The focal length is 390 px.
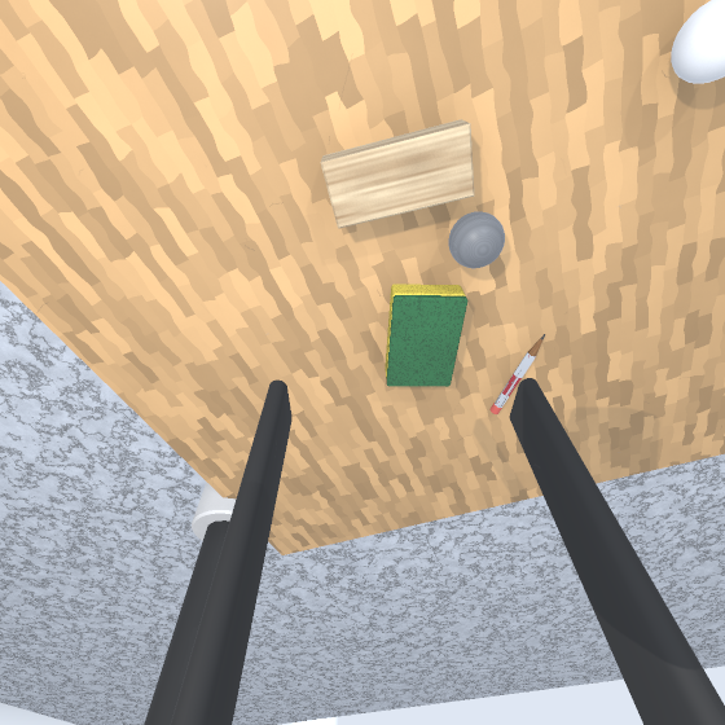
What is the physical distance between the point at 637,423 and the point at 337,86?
1.458ft

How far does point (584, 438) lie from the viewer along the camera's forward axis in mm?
447

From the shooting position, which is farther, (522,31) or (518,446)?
(518,446)

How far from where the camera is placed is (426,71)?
24.4cm

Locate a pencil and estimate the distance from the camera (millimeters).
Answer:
(517, 377), 380 millimeters

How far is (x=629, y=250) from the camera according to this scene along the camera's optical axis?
315mm

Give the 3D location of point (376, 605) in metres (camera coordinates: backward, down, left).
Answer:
(-2.349, 1.457, -0.082)

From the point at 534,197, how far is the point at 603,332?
0.152 metres

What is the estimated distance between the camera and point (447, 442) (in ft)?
1.465

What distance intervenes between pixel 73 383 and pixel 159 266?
127.5 cm

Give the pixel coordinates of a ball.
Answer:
(477, 240)

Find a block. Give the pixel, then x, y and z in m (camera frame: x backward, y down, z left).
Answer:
(400,174), at (-0.252, -0.121, -0.025)

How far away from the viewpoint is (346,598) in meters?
2.290

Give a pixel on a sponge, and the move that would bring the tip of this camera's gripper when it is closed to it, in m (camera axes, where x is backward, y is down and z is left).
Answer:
[423,334], offset (-0.229, -0.033, -0.042)

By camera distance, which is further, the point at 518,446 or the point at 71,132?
the point at 518,446

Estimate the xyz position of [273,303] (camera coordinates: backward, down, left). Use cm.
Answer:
(-33.8, -5.1, 7.7)

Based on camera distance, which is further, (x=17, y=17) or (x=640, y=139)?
(x=640, y=139)

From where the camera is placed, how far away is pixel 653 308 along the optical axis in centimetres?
34.8

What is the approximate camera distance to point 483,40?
23.5 centimetres

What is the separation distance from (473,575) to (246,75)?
2430 millimetres

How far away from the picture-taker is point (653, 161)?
27.7 cm
